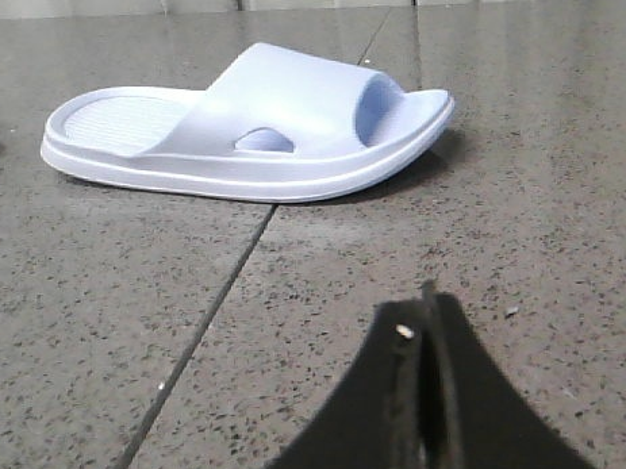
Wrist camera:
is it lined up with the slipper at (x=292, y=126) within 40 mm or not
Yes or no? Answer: no
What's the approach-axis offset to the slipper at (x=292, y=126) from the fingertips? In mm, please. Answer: 231
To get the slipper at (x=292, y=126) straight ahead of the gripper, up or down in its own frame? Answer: down
